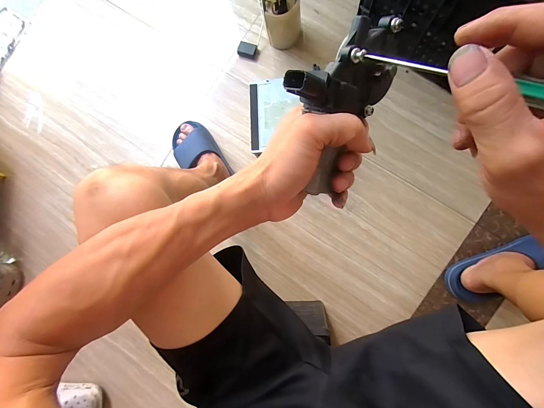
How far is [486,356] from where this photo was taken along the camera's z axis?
0.309 m

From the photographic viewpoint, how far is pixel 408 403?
1.110ft

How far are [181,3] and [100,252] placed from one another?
0.851 metres

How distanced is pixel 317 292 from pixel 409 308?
23.3 cm

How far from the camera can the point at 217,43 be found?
2.440 feet

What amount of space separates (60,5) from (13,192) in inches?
23.98

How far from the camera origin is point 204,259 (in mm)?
326

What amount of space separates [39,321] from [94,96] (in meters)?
0.814

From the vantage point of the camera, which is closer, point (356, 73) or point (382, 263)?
point (356, 73)

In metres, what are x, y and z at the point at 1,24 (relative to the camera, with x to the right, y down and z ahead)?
(-0.861, -0.572, 0.829)

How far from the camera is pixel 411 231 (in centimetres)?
67.9

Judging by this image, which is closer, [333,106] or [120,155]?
[333,106]

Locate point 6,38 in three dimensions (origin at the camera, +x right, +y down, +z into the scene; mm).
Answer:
(-846, -526, 830)

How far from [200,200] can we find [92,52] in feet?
2.896

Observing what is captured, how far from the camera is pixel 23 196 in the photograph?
2.761 ft

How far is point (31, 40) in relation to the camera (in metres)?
0.819

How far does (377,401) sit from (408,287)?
0.383m

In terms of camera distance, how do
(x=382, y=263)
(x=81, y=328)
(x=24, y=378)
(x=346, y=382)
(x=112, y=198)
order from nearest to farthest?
1. (x=24, y=378)
2. (x=81, y=328)
3. (x=112, y=198)
4. (x=346, y=382)
5. (x=382, y=263)

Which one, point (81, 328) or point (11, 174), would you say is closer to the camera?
point (81, 328)

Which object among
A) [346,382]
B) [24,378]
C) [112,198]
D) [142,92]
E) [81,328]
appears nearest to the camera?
[24,378]

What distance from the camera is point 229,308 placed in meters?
0.345

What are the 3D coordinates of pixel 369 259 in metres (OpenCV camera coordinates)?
(0.257, 0.146, 0.685)

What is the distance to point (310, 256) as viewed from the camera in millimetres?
707
